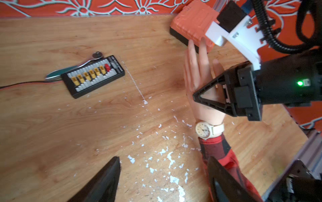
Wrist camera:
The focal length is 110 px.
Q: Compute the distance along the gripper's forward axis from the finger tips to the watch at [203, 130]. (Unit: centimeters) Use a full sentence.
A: To be level with the watch at [203, 130], the gripper must still advance 12.5 centimeters.
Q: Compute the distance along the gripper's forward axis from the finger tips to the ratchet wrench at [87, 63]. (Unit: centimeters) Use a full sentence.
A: To be level with the ratchet wrench at [87, 63], the gripper must still advance 27.0 centimeters.
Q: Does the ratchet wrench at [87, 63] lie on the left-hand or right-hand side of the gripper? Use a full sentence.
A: Measured against the claw, the ratchet wrench at [87, 63] lies left.
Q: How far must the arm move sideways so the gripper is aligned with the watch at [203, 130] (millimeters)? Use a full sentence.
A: The side offset from the fingertips to the watch at [203, 130] works out to 86 millimeters to the right.
